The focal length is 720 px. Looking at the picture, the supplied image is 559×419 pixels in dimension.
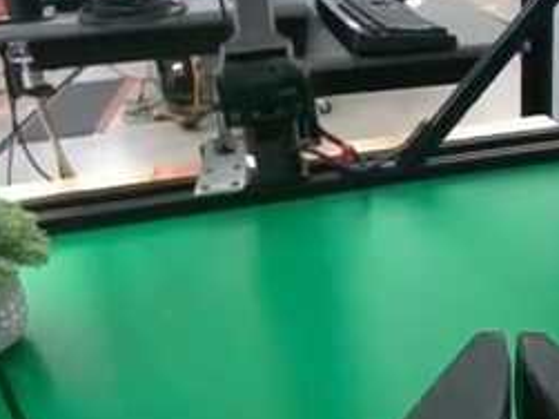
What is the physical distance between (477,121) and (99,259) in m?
0.474

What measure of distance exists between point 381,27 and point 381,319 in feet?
2.434

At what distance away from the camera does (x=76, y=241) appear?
770 millimetres

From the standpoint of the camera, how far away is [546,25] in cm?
79.2

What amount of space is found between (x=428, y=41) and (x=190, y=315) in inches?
27.89

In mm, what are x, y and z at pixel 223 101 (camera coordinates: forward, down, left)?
(725, -103, 49)

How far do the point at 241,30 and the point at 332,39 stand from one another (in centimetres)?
58.2

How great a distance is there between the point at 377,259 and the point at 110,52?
0.710 m

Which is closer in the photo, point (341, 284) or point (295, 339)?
point (295, 339)

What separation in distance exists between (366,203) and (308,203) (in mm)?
62

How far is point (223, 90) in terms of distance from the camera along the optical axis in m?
0.718

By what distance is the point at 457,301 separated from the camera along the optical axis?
21.13 inches

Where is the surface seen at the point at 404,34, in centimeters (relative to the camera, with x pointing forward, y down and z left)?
(113.2, -27.5, -19.8)

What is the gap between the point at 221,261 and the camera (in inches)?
26.43

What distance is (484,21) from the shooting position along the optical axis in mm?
1265

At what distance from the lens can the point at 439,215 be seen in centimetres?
68.9

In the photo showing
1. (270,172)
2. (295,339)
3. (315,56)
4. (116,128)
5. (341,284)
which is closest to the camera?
(295,339)

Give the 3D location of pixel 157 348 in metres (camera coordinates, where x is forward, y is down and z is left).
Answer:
(0.553, 0.102, 0.085)

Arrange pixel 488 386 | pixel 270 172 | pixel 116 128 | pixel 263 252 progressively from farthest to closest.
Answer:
pixel 116 128
pixel 270 172
pixel 263 252
pixel 488 386

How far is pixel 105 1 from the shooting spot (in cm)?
125.1

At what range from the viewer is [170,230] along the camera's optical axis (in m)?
0.757

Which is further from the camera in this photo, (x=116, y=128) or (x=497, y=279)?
(x=116, y=128)

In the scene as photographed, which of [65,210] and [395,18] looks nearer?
[65,210]
